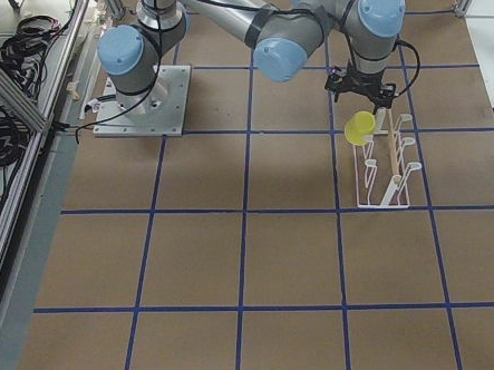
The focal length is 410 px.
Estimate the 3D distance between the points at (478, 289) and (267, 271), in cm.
49.7
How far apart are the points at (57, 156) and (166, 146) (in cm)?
122.1
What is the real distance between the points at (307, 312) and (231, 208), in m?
0.317
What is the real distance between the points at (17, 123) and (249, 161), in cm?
142.2
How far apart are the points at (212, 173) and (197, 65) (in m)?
0.392
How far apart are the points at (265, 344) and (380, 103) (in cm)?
58.9
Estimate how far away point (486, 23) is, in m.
1.500
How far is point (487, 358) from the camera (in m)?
0.891
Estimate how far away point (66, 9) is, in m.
2.377
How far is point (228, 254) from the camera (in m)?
1.007
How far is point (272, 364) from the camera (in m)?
0.889
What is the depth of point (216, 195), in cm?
108.5
